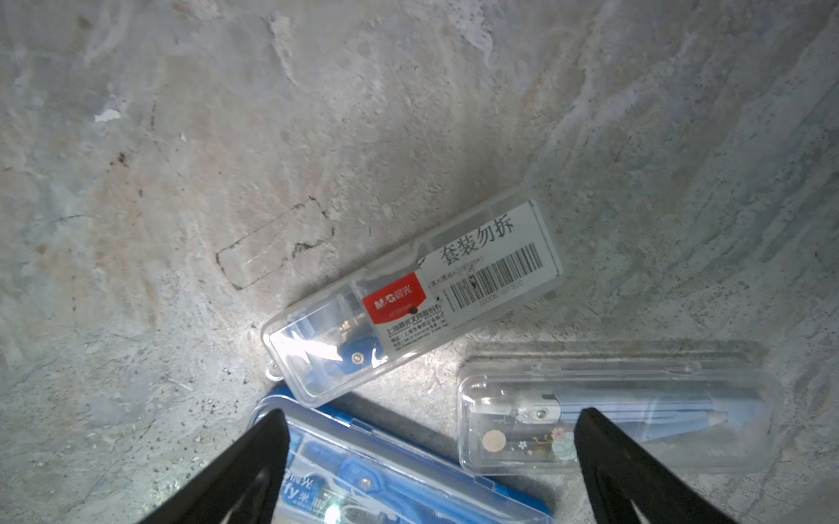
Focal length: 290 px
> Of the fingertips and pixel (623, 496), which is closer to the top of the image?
the fingertips
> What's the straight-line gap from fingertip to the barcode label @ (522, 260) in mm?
76
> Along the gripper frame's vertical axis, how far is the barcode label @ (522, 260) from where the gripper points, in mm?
up 28
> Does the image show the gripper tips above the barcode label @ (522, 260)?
no
